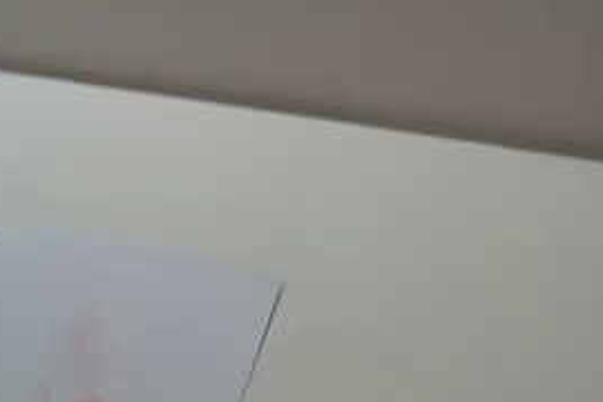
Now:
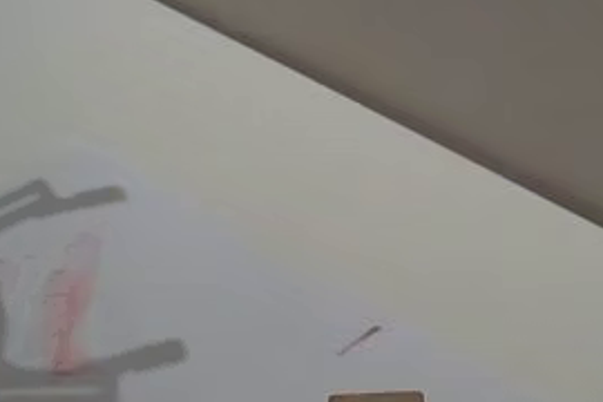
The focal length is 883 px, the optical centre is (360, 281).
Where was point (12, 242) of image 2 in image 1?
out of view
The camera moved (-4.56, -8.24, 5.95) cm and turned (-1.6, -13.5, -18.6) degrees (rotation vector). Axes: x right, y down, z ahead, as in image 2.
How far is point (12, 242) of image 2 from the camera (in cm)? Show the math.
In image 1: out of view, so can't triangulate
Depth ≈ 34.6 cm
